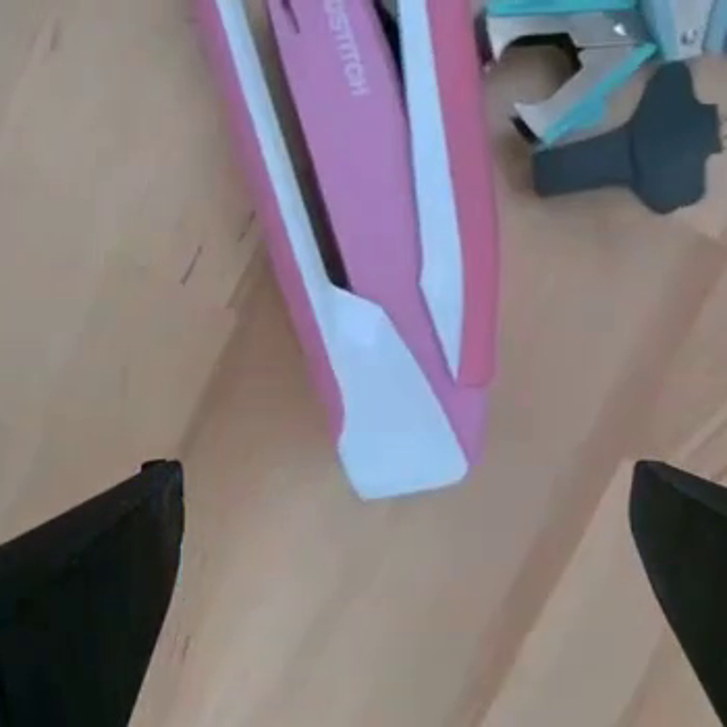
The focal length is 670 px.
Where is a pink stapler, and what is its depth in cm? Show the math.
Pixel: (383, 231)
Endpoints: (270, 253), (495, 213)
Span in the image = √((495 - 270)² + (253 - 213)²) = 229 px
Real span ≈ 6.2 cm
Depth = focal length × real span / span in the image = 670 × 6.2 / 229 = 18.1 cm
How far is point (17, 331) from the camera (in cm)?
21.4
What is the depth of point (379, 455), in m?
0.184
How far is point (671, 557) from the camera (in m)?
0.095
